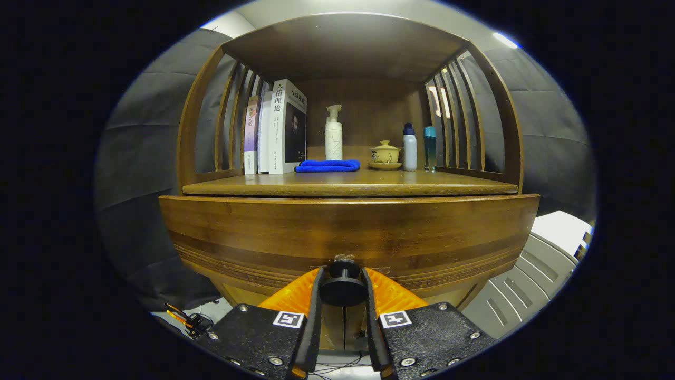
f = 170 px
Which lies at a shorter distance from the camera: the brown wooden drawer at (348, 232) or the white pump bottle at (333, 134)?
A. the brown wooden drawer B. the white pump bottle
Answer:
A.
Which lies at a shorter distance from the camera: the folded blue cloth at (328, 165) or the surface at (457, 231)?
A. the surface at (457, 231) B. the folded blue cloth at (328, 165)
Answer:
A.
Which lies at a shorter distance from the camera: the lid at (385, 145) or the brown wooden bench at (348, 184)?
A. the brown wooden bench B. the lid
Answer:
A.
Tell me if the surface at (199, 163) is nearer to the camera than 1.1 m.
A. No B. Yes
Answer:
B.
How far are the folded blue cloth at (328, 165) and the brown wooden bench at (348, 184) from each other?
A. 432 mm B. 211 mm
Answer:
B.
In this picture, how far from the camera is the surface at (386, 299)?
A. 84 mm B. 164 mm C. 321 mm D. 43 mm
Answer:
A.
